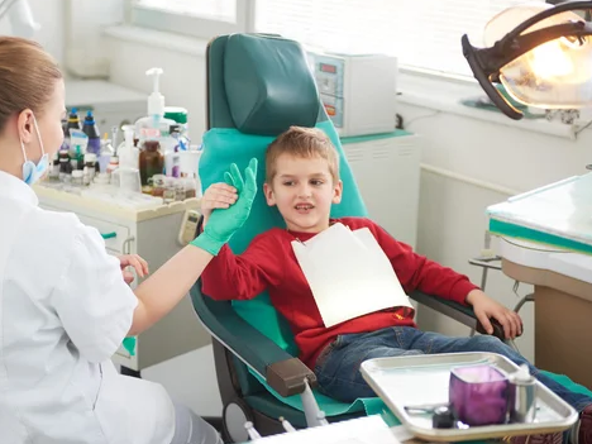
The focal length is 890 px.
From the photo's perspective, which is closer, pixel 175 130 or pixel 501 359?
pixel 501 359

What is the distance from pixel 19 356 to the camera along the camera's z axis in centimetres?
148

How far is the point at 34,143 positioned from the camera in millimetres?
1569

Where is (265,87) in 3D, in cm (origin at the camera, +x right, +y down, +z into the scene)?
(-8, -33, 222)

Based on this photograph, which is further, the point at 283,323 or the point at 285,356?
the point at 283,323

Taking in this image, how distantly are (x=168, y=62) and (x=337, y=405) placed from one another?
105 inches

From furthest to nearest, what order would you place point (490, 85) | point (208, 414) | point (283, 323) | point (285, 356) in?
1. point (208, 414)
2. point (283, 323)
3. point (285, 356)
4. point (490, 85)

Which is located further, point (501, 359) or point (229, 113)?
point (229, 113)

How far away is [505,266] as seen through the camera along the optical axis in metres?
2.34

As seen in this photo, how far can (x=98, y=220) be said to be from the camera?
2.56m

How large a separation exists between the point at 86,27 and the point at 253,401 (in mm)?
3033

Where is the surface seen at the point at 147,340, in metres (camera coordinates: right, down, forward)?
(-0.44, 0.35, 2.67)

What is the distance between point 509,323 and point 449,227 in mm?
1049

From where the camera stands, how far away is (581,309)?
2.25 meters

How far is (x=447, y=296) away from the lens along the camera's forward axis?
86.9 inches

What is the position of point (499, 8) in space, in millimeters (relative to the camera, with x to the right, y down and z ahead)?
(673, -709, 2965)

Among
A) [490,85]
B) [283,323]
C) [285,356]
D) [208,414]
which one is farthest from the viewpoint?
[208,414]

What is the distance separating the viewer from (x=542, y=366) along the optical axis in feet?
7.81

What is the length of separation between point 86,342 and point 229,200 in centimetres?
48

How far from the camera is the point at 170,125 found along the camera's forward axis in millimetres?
2788

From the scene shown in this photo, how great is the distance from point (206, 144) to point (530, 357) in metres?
1.35

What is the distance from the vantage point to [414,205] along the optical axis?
3.05m

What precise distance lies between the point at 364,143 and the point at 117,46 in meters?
2.09
